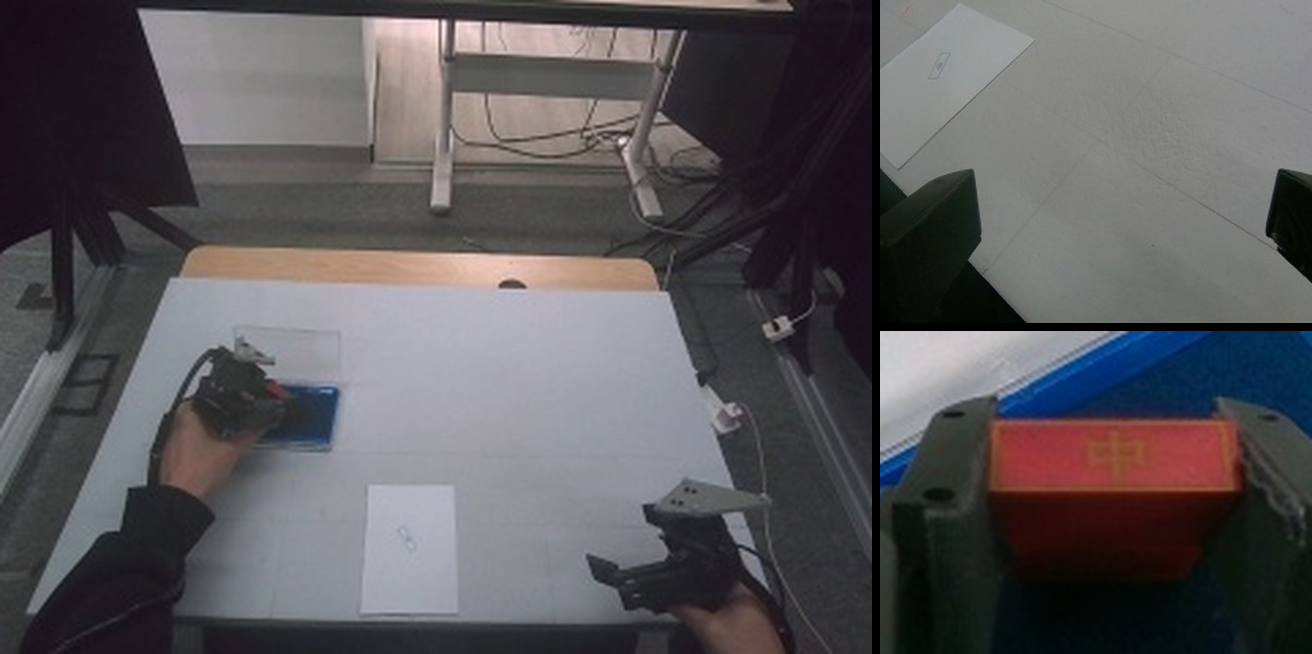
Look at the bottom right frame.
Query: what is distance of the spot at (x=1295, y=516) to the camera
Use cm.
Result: 8.0 centimetres
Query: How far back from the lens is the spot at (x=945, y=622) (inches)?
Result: 3.1 inches
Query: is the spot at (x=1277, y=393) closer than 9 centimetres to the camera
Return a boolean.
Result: false
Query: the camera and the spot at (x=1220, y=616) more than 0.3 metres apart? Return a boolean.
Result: false
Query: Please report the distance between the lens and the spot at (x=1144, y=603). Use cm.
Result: 12.1 centimetres
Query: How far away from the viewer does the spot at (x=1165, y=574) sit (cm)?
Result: 12.1 centimetres
